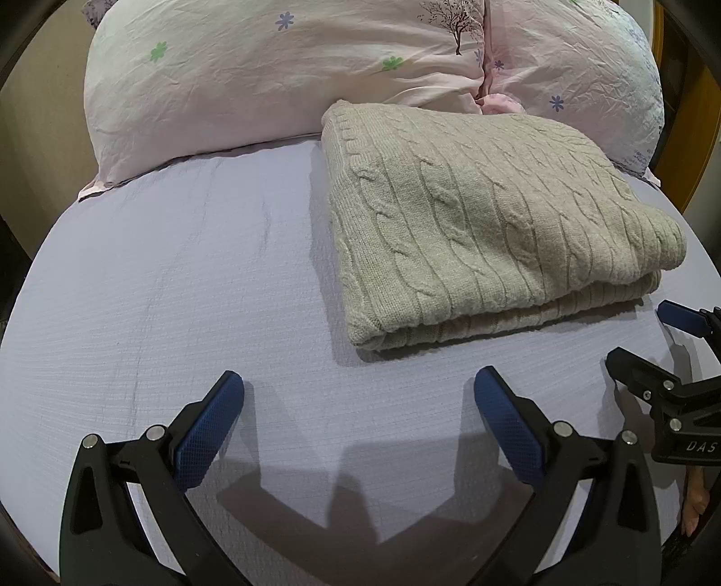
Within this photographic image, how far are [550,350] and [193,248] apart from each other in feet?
0.782

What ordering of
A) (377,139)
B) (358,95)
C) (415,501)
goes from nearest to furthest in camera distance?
1. (415,501)
2. (377,139)
3. (358,95)

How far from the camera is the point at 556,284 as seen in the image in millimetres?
113

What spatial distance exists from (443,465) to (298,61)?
1.119ft

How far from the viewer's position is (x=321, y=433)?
0.106 meters

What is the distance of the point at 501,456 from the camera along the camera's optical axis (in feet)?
0.309

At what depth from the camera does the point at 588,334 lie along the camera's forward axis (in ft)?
0.409

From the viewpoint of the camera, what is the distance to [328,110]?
237 mm

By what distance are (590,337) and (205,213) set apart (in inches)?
11.53

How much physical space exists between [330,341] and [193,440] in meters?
0.079

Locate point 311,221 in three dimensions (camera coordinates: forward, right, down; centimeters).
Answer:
(18.7, -3.3, -5.1)

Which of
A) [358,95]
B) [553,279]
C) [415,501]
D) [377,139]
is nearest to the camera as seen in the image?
[415,501]

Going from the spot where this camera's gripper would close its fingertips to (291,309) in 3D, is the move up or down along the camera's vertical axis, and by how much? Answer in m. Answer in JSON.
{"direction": "up", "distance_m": 0.028}

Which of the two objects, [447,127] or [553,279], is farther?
[447,127]

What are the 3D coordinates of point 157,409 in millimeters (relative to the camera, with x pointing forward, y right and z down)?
(106, -103, 58)

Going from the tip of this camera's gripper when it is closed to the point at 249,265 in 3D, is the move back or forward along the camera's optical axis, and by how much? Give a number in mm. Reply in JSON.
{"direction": "forward", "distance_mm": 33}

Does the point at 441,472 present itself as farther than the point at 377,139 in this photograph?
No

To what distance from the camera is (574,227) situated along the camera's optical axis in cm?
10.2

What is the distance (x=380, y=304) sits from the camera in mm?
109

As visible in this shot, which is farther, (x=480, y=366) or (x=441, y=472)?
(x=480, y=366)

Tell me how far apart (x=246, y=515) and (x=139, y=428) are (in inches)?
2.89

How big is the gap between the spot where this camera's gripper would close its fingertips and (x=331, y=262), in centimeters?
6.5

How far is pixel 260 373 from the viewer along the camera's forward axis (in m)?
0.122

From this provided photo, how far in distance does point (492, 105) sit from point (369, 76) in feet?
0.630

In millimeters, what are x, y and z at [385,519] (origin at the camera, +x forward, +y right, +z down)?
(82, 10, 87)

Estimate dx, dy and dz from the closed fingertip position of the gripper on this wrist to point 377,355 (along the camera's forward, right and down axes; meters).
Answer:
(-0.003, 0.009, -0.007)

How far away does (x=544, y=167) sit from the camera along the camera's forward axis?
0.428 ft
